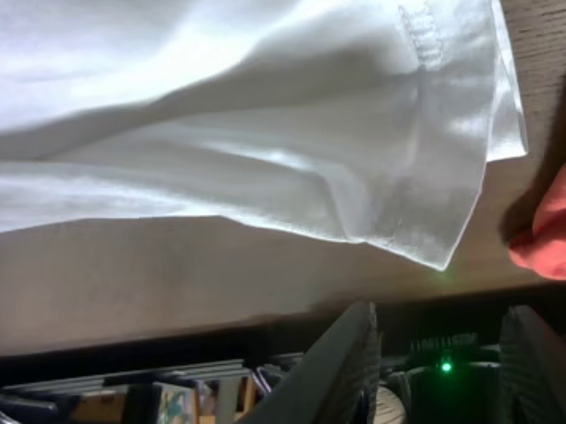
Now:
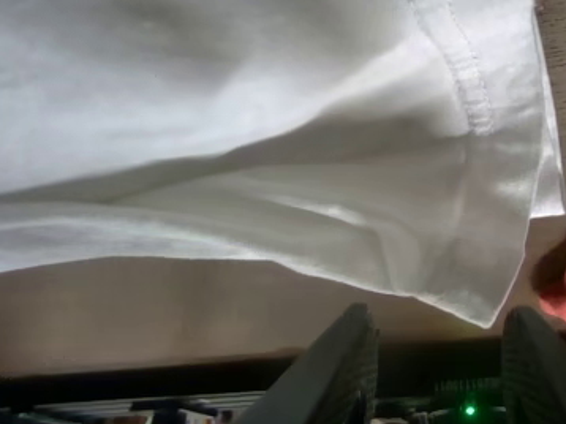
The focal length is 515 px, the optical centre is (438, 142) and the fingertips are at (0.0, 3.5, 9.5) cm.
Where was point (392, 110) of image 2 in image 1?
[333, 43]
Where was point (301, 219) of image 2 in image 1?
[244, 167]
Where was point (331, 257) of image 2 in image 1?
[277, 205]
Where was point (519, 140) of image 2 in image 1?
[471, 72]
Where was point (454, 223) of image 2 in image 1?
[407, 165]
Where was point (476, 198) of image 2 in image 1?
[430, 139]
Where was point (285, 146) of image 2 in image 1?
[222, 89]
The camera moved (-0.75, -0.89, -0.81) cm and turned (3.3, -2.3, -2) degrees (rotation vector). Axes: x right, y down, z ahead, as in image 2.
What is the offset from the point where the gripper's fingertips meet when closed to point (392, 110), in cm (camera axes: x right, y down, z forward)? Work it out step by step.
Same point in image 1: (333, 43)
Lens distortion: small
With the camera's turn undone = (333, 43) rotated by (-3.3, 2.3, 2) degrees = (358, 71)
Parallax in y = 71 - 110 = -39 px
Pixels from centre = 71 - 142 = -71 px
Depth = (focal length × move down - pixels from centre × move ahead) / parallax = (515 × (-0.89) - (-71) × (-0.81)) / (-39) = (-458.35 - 57.51) / (-39) = -515.86 / (-39) = 13.2 cm
Right of the camera = (x - centre x) × depth / focal length = (392 - 438) × 13.2 / 515 = -1.2 cm
Down from the camera = (y - centre y) × depth / focal length = (110 - 142) × 13.2 / 515 = -0.8 cm
Offset = (right, down, depth) - fingertips = (-1.2, -0.8, 13.2) - (0.0, 3.5, 9.5) = (-1.2, -4.3, 3.7) cm
Between the fingers? no
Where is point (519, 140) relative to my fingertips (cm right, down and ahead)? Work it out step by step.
Same point in image 1: (471, 72)
Lens distortion: small
With the camera's turn undone = (471, 72) rotated by (-3.3, 2.3, 2) degrees = (493, 103)
Parallax in y = 103 - 140 = -37 px
Pixels from centre = 103 - 142 = -39 px
Depth = (focal length × move down - pixels from centre × move ahead) / parallax = (515 × (-0.89) - (-39) × (-0.81)) / (-37) = (-458.35 - 31.59) / (-37) = -489.94 / (-37) = 13.2 cm
Right of the camera = (x - centre x) × depth / focal length = (519 - 438) × 13.2 / 515 = 2.1 cm
Down from the camera = (y - centre y) × depth / focal length = (140 - 142) × 13.2 / 515 = -0.1 cm
Offset = (right, down, depth) - fingertips = (2.1, -0.1, 13.2) - (0.0, 3.5, 9.5) = (2.1, -3.6, 3.7) cm
Between the fingers? no
